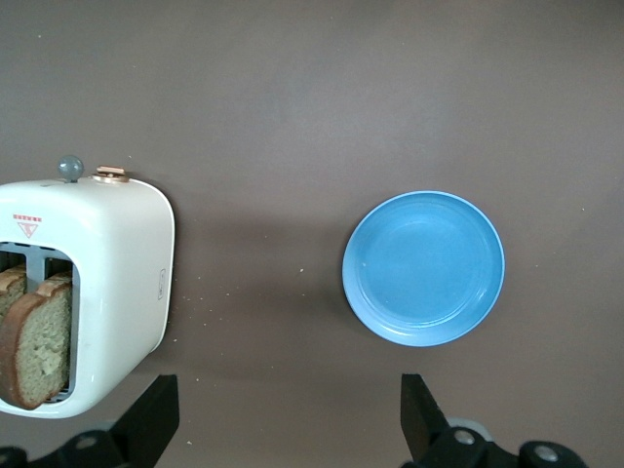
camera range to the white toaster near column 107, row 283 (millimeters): 338
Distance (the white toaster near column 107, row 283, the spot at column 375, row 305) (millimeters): 310
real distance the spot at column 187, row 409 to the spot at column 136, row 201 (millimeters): 312
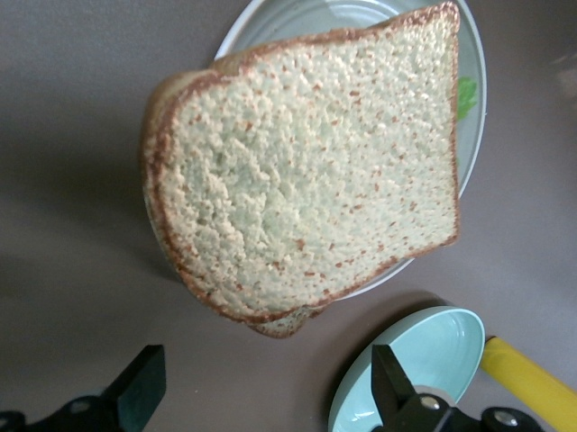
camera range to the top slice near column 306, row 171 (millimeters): 134
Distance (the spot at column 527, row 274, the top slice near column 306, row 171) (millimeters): 430
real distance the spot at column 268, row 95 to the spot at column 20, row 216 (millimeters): 129
